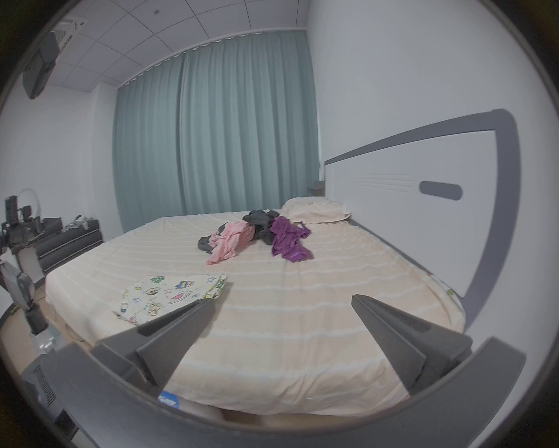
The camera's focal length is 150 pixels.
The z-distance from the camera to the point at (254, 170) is one hundred seventy-one centimetres.
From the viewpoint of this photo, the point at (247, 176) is one hundred seventy-four centimetres away.
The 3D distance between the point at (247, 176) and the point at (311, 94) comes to one hundred twenty-nine centimetres.
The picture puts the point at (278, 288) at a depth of forty-one centimetres.
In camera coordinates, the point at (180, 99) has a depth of one hundred forty-four centimetres.
